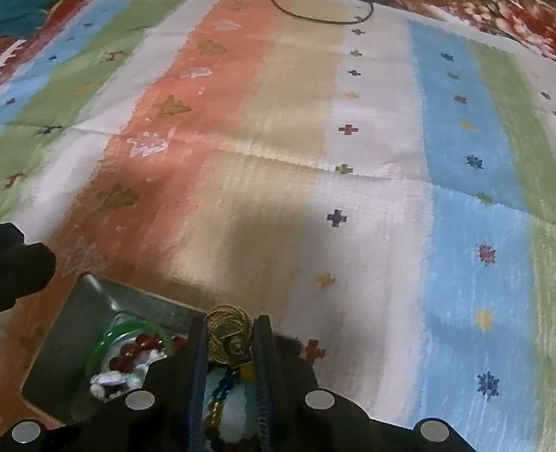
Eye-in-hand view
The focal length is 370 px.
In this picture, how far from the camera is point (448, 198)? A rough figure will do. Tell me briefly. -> Approximately 32 cm.
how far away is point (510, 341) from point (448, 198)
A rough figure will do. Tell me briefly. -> About 14 cm, straight-line.
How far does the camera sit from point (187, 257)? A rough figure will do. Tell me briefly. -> About 29 cm.
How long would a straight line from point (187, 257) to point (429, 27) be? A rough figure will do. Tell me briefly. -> Estimated: 56 cm.
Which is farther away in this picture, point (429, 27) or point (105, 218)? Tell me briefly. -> Point (429, 27), I'd say.
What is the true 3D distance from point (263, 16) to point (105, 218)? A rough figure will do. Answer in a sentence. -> It comes to 41 cm.
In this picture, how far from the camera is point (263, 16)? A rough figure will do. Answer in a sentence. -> The depth is 51 cm.
